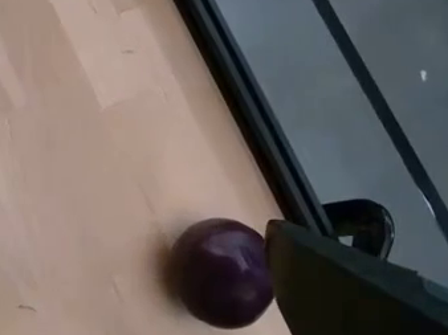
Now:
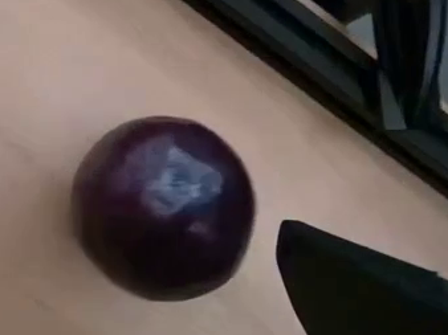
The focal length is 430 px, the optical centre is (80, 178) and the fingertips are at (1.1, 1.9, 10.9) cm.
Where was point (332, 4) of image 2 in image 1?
[334, 220]
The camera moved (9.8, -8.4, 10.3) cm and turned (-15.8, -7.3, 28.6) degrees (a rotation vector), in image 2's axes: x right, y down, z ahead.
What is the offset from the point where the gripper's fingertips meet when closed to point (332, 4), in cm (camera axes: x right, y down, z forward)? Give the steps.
Match in image 1: (334, 220)
Lens distortion: small
Without the rotation = (334, 220) rotated by (15.8, 7.3, -28.6) degrees = (385, -59)
Disparity in y = -59 - 4 = -63 px
Pixels from centre = -59 - 178 = -237 px
Depth = (focal length * move down - pixels from centre * move ahead) / disparity = (430 * (-8.4) - (-237) * 10.3) / (-63) = (-3612 - (-2441.1)) / (-63) = -1170.9 / (-63) = 18.6 cm
Right of the camera = (x - centre x) * depth / focal length = (332 - 80) * 18.6 / 430 = 10.9 cm
Down from the camera = (y - centre y) * depth / focal length = (4 - 178) * 18.6 / 430 = -7.5 cm
Offset = (right, down, depth) - fingertips = (10.9, -7.5, 18.6) - (1.1, 1.9, 10.9) = (9.8, -9.4, 7.7) cm
If I closed now, would that point be between the fingertips? no
